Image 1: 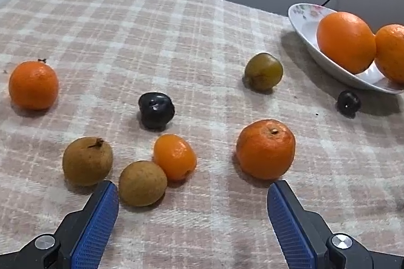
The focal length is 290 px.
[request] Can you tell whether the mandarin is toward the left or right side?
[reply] right
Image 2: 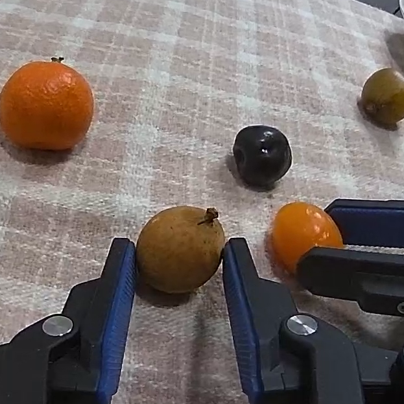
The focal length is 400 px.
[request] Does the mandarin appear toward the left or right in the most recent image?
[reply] left
